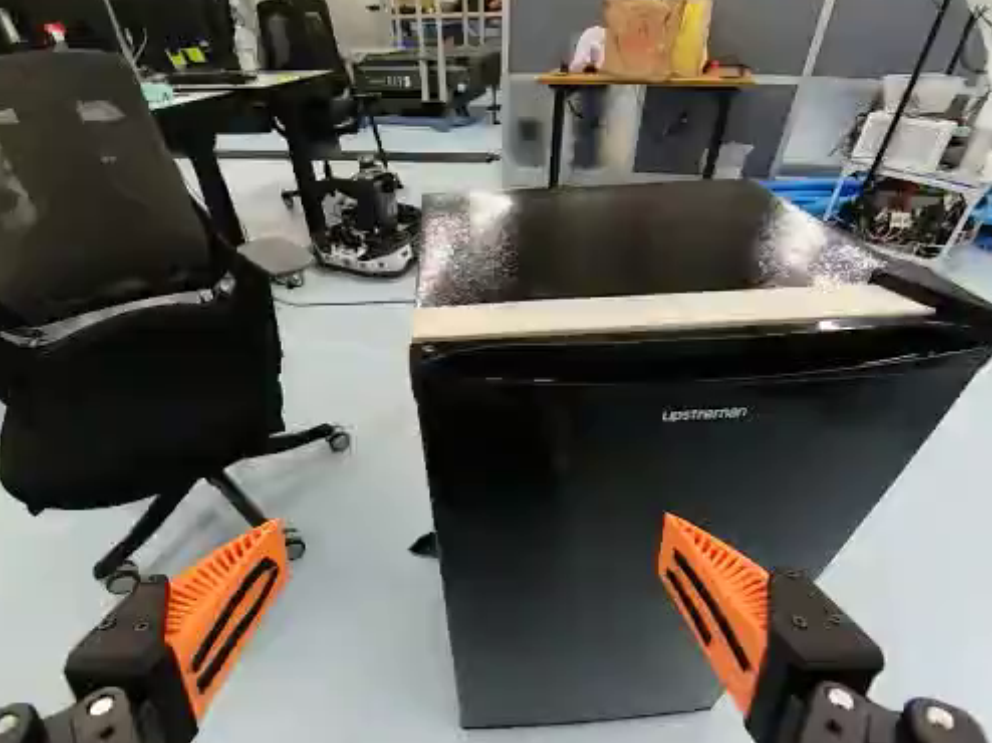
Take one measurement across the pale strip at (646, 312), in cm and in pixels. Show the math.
Real size ≈ 41.6 cm
Edge pixels: (412, 325), (913, 299)
Apparent size = √((913 − 412)² + (325 − 299)²) = 502 px
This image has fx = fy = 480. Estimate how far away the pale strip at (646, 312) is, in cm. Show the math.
Distance = focal length × real size / apparent size = 480 × 41.6 / 502 = 39.8 cm
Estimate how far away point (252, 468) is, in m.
1.393
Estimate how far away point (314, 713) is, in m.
0.894
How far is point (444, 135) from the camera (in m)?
4.426
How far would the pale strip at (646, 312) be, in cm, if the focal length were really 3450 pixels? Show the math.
Distance = focal length × real size / apparent size = 3450 × 41.6 / 502 = 285.9 cm
